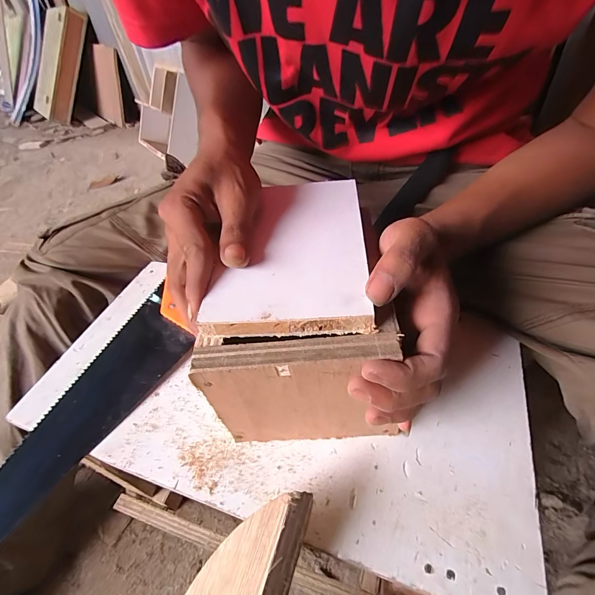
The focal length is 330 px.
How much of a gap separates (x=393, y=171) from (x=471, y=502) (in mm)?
321

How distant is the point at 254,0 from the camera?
0.765 ft

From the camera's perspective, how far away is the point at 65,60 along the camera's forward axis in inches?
73.63

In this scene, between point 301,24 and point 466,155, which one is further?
point 466,155

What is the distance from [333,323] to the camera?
0.622ft

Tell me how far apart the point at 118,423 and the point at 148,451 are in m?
0.042

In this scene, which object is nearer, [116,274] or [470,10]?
[470,10]

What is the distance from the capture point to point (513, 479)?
223mm

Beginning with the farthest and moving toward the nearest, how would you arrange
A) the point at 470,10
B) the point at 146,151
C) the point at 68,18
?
the point at 68,18
the point at 146,151
the point at 470,10

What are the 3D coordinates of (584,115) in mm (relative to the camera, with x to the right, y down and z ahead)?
(250, -159, 288)

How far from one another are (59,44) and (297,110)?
2.425 meters

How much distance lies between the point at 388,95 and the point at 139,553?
1.969 ft

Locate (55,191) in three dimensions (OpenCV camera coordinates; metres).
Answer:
(-0.968, -0.426, 1.326)

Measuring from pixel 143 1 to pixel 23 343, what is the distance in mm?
391

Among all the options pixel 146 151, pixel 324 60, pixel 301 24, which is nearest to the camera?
pixel 301 24

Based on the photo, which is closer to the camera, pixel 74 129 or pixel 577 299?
pixel 577 299

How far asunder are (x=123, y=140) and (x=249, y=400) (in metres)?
1.984

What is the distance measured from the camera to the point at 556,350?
25.5 cm

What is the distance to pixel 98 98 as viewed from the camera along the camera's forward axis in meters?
1.950

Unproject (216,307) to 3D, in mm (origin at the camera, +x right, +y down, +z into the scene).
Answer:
(-49, 6, 201)

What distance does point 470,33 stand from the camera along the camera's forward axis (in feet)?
0.667

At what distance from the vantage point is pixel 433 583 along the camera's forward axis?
0.628 ft

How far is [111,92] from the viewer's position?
198.0 cm
